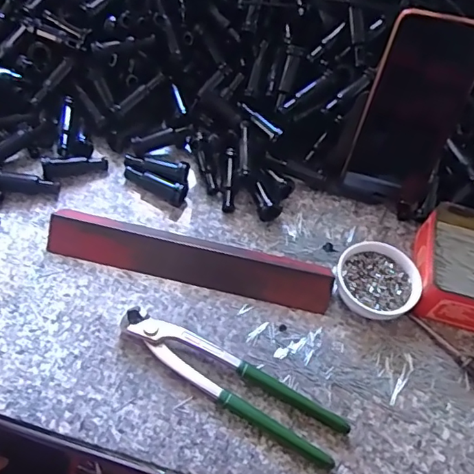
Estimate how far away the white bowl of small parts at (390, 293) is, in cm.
46.5
